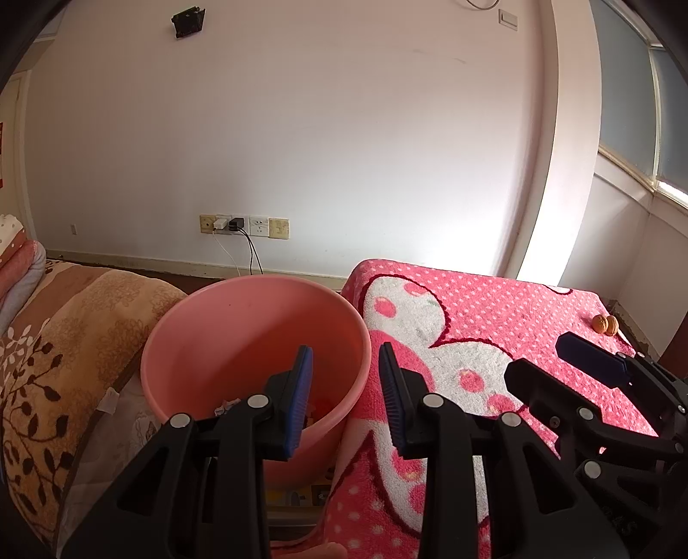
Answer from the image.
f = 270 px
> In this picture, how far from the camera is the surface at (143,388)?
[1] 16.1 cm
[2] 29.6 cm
1
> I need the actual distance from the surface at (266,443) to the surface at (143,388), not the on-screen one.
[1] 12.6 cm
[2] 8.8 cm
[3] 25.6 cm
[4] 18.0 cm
4
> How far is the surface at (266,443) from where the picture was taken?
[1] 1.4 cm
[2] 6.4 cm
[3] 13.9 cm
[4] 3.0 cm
2
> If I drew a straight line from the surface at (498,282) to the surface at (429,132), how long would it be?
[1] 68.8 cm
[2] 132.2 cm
1
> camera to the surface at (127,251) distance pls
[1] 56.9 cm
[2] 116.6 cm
2
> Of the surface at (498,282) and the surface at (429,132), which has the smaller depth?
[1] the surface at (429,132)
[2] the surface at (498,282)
2
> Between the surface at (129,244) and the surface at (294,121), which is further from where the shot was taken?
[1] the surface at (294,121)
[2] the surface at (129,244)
2
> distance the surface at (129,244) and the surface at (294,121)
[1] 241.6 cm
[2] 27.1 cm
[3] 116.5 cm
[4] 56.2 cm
3
